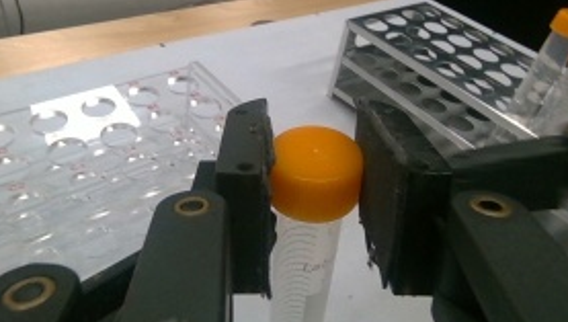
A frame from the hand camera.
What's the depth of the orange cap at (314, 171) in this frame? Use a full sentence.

The orange cap at (314, 171) lies at roughly 3.6 in from the camera.

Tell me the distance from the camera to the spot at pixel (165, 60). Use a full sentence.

From the viewpoint of this photo, the spot at pixel (165, 60) is 15.3 in away.

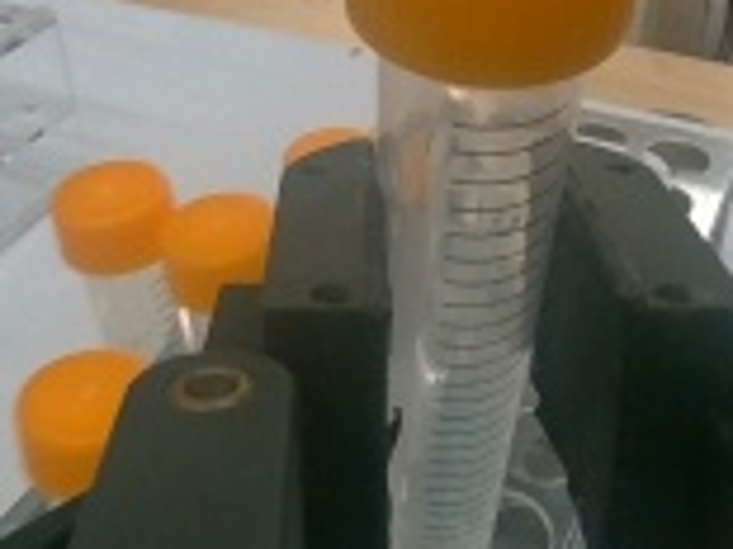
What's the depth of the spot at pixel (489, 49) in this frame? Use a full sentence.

The spot at pixel (489, 49) lies at roughly 2.5 in from the camera.

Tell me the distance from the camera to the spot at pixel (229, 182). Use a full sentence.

From the viewpoint of this photo, the spot at pixel (229, 182) is 16.2 in away.

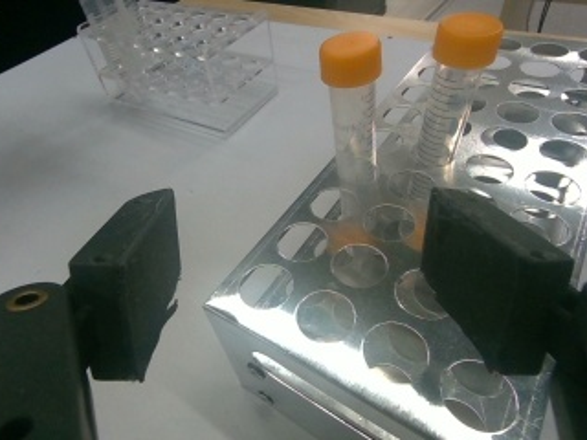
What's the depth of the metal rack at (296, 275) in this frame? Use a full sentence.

The metal rack at (296, 275) lies at roughly 5.6 in from the camera.

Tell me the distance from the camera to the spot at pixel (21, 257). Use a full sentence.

From the viewpoint of this photo, the spot at pixel (21, 257) is 10.1 in away.

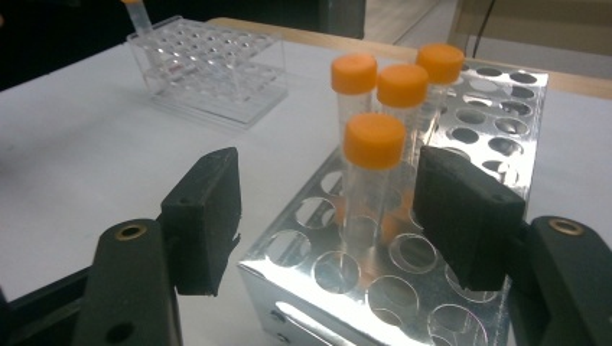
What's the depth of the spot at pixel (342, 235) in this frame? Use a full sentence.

The spot at pixel (342, 235) lies at roughly 5.5 in from the camera.

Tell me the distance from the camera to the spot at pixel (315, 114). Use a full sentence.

From the viewpoint of this photo, the spot at pixel (315, 114) is 13.6 in away.

